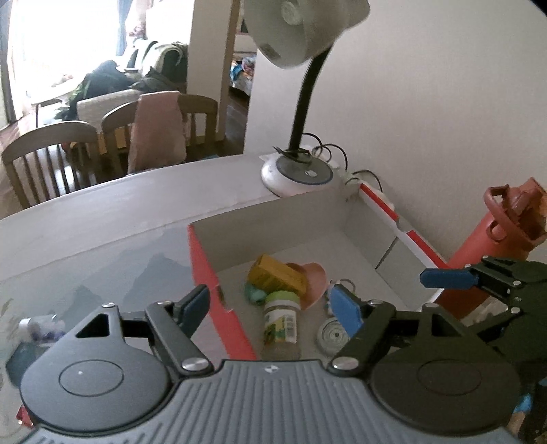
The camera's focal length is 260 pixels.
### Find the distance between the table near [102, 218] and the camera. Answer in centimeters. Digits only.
37.2

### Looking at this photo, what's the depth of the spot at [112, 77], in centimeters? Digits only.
143.5

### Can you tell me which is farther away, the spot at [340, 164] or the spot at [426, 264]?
spot at [340, 164]

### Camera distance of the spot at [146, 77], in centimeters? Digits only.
135.2

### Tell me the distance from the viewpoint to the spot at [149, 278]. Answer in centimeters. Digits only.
31.7

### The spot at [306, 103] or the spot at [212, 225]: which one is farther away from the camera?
spot at [306, 103]

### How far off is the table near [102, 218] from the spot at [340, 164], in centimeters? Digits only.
58.7

